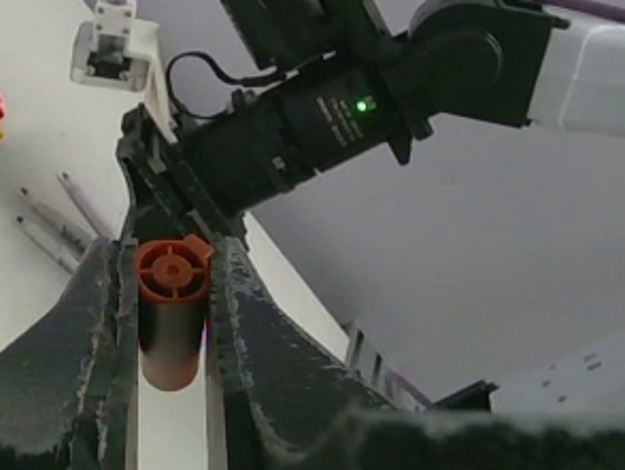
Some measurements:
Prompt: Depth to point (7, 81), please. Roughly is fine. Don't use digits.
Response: Fifty-six centimetres

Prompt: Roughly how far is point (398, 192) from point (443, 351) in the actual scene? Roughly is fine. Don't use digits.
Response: Seventeen centimetres

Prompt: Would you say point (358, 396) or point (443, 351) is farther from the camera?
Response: Point (443, 351)

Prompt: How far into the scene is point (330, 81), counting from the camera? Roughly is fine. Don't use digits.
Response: Forty-four centimetres

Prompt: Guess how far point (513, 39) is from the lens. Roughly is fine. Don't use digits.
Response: Forty-two centimetres

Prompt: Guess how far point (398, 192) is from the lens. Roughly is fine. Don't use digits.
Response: Eighty-two centimetres

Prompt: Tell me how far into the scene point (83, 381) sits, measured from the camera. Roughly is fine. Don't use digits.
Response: Eight centimetres

